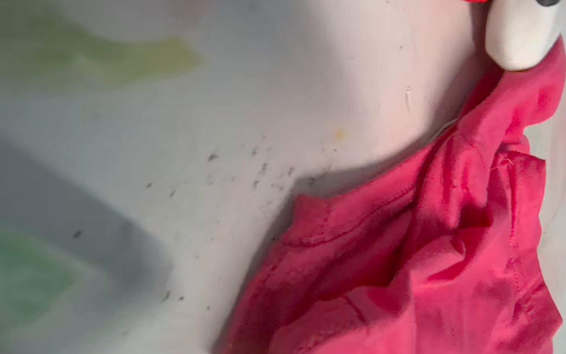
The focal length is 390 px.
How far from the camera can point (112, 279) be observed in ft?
0.358

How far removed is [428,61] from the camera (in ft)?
0.575

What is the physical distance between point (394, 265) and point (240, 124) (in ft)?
0.301

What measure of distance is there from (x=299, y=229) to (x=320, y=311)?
0.027 meters

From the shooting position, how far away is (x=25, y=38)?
0.085 meters

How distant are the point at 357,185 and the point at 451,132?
0.057 meters

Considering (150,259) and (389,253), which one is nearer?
(150,259)

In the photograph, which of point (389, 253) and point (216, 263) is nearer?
point (216, 263)

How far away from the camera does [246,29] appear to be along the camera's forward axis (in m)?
0.113

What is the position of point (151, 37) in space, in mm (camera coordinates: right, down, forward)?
(-31, -32, 99)

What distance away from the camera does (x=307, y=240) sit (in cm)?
14.1

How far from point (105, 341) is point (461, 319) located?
0.148 meters

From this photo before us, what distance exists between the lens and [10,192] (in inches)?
3.59

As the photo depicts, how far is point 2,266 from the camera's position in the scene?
9.4 cm

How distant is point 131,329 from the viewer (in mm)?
116

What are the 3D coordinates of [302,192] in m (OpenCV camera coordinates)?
(0.008, 0.005, 0.143)

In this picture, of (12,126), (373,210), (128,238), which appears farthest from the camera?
(373,210)
